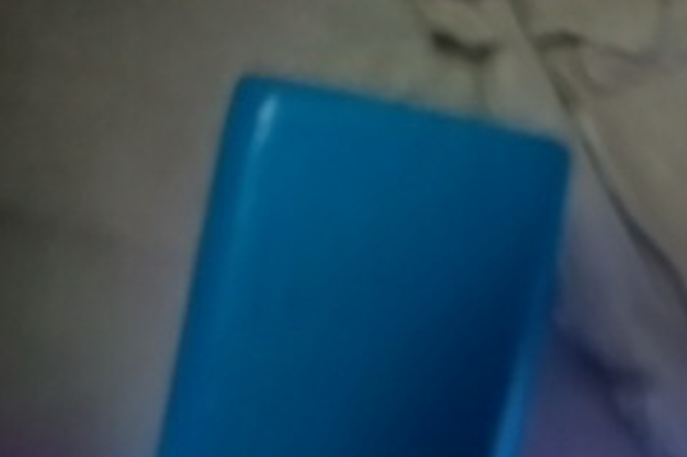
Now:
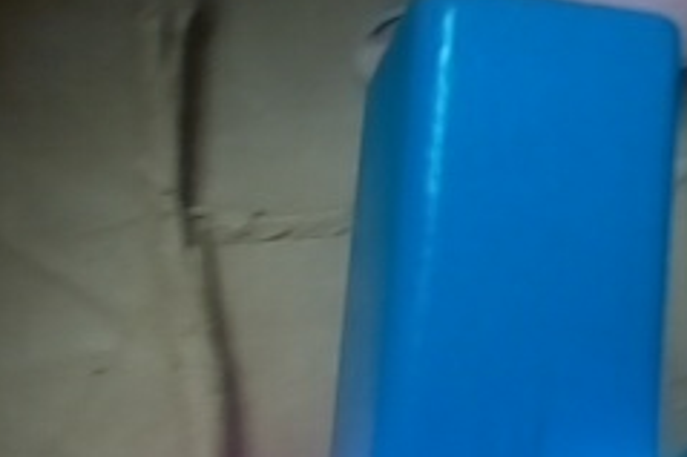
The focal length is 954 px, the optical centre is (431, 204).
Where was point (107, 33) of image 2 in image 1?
out of view
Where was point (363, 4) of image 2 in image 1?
out of view
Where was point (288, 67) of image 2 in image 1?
out of view
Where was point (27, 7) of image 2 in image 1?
out of view
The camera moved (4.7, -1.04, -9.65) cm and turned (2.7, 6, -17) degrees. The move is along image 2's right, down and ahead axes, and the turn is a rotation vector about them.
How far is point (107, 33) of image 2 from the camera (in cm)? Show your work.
Same point in image 1: out of view, so can't triangulate
Estimated depth ≈ 17.2 cm
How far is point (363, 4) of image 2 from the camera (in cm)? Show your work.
Same point in image 1: out of view, so can't triangulate
Estimated depth ≈ 18.0 cm
